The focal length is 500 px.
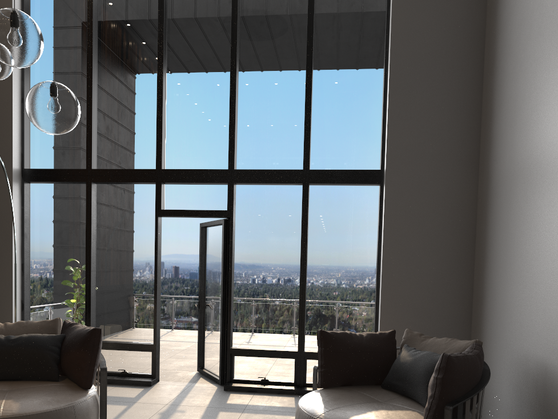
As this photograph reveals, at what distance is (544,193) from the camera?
11.9ft

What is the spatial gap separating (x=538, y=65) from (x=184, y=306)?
27.0 feet

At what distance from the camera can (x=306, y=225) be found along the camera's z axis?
568 centimetres

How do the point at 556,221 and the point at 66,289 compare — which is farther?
the point at 66,289

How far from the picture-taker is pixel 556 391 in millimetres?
3116

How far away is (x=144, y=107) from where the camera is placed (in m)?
6.16

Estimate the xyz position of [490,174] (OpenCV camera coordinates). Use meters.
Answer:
(2.04, -0.33, 4.97)

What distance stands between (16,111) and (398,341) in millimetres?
5147

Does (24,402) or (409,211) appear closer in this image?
(24,402)

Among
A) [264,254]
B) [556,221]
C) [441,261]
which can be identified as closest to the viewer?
[556,221]

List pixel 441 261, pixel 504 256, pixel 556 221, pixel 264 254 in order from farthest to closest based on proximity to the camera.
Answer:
pixel 264 254
pixel 441 261
pixel 504 256
pixel 556 221

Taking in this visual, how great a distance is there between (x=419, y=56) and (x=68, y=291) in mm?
4818

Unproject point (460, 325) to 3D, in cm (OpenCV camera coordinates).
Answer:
(193, 122, 521)

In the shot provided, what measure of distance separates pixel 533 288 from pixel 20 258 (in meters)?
5.53

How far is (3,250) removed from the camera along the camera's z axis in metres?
5.88

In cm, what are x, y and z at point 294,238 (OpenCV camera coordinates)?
(18, 33, 578)

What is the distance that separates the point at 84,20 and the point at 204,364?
4.41m

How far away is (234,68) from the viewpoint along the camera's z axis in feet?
19.6

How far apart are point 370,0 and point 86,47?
11.0 feet

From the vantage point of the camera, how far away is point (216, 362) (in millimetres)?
5915

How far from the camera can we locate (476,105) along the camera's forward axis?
215 inches

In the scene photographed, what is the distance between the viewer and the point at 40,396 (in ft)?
11.6

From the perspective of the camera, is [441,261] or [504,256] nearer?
[504,256]
